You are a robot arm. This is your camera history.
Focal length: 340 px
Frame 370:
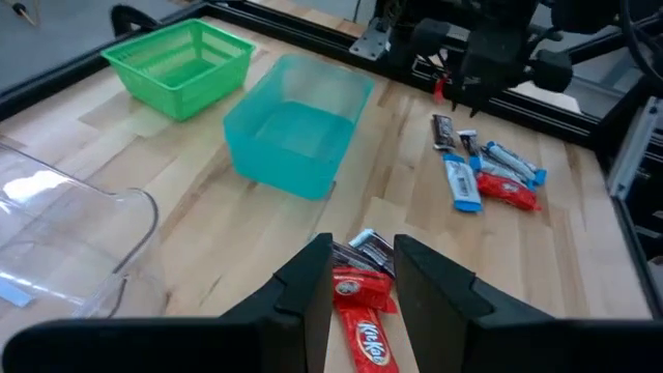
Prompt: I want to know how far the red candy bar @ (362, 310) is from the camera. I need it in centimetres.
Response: Close to 28.1 cm.

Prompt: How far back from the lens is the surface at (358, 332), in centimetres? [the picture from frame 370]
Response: Its depth is about 26.8 cm.

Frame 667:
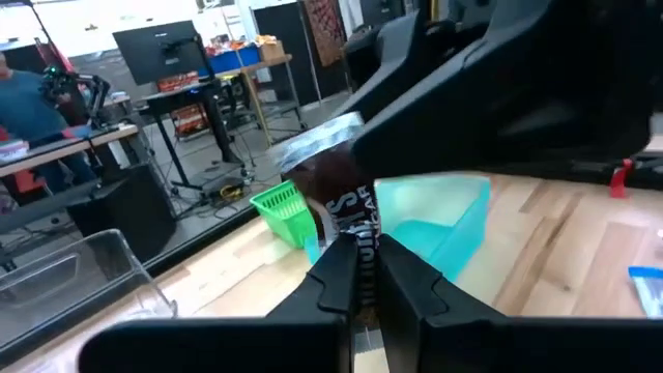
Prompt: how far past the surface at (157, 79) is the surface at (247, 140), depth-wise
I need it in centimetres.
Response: 148.9 cm behind.

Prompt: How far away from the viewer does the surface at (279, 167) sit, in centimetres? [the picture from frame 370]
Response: 34.1 cm from the camera.

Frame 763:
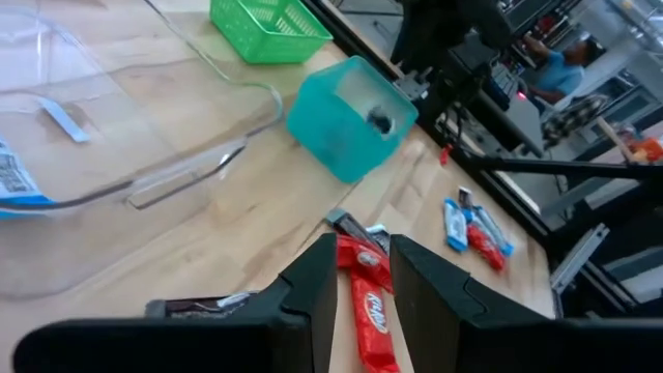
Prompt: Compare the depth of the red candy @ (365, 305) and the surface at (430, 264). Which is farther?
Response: Looks like the red candy @ (365, 305).

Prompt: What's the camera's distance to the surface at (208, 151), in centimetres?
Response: About 30.3 cm.

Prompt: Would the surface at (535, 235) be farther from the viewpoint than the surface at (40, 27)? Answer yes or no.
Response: Yes

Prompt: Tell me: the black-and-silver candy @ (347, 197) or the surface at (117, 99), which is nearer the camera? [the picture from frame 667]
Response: The black-and-silver candy @ (347, 197).

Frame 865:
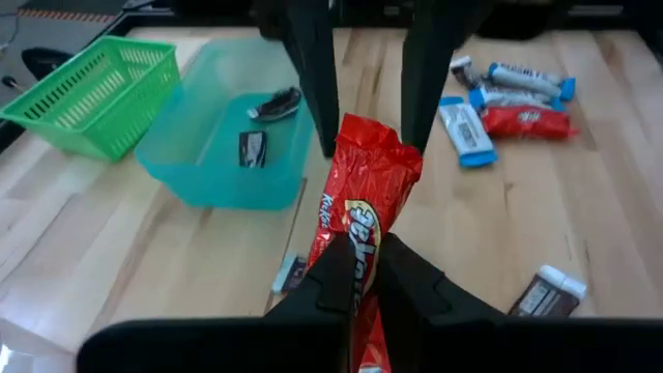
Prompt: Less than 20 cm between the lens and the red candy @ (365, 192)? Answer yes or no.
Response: Yes

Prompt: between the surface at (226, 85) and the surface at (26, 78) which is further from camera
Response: the surface at (26, 78)

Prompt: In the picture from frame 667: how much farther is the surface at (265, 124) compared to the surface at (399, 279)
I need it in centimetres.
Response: Roughly 410.6 cm.

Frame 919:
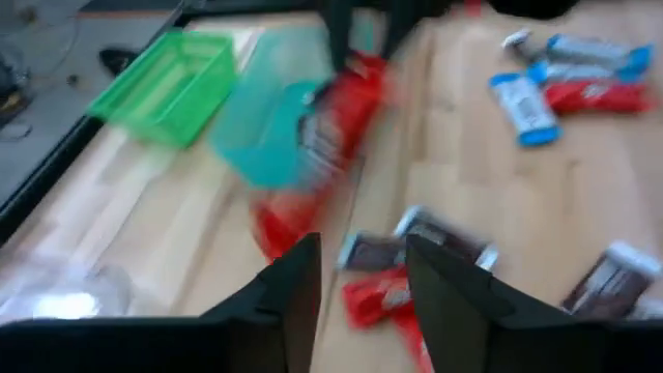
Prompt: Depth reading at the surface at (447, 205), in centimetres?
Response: Around 28.2 cm.

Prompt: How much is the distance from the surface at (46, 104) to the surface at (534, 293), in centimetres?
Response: approx 289.2 cm

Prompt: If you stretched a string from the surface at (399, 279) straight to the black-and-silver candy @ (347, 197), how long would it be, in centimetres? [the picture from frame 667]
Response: Roughly 3.2 cm in a straight line.

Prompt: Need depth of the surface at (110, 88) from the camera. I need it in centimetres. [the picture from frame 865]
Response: Around 41.3 cm.

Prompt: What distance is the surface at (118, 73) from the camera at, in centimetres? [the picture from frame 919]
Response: 49.5 cm or so.

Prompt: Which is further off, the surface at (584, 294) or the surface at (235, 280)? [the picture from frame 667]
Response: That would be the surface at (235, 280).

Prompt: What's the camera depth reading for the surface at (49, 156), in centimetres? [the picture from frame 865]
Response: Somewhere near 36.5 cm.

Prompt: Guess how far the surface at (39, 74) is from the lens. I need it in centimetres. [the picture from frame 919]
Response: 243.2 cm, roughly.

